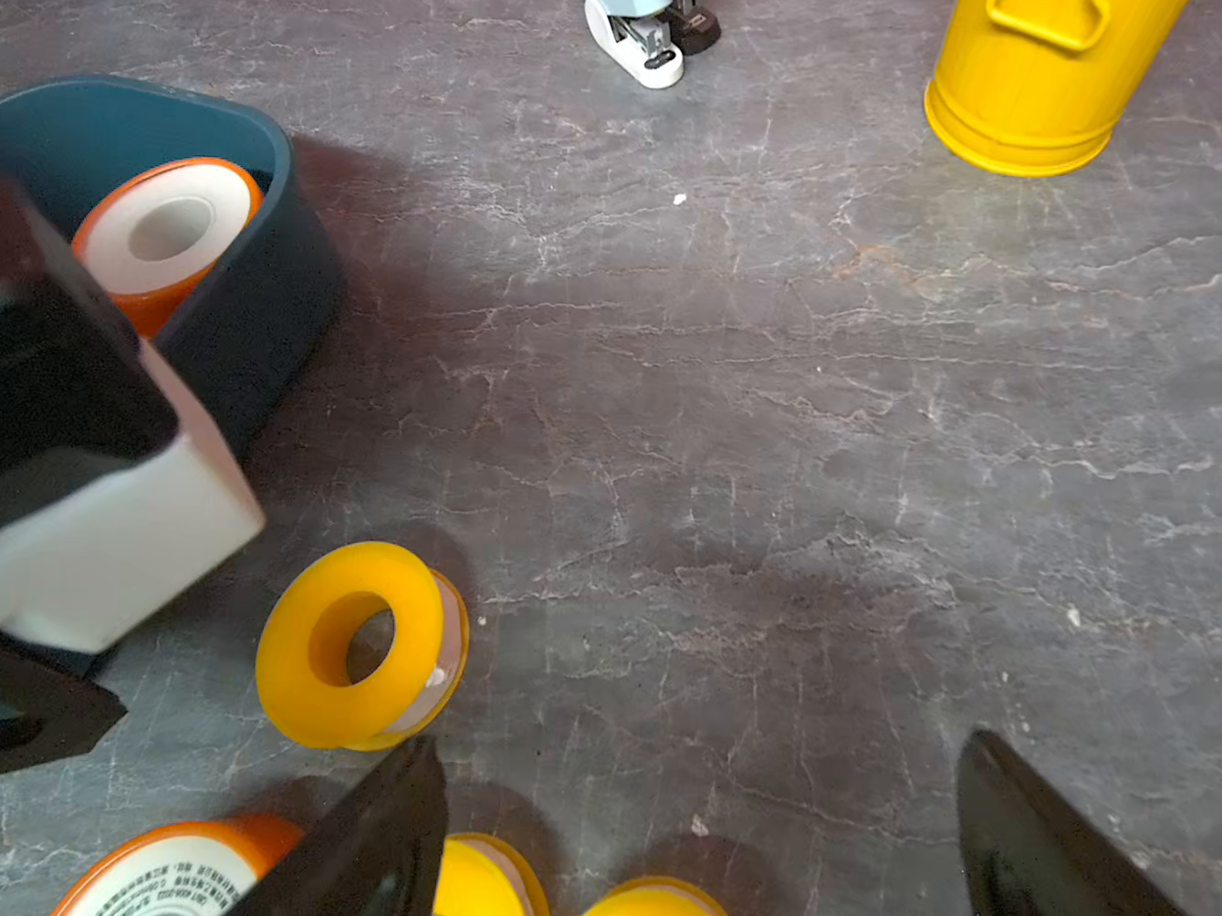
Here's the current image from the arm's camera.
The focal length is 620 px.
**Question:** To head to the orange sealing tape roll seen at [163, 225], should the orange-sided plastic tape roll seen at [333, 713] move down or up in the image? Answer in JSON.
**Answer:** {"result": "up"}

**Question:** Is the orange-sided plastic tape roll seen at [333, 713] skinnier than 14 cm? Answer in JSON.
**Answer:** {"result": true}

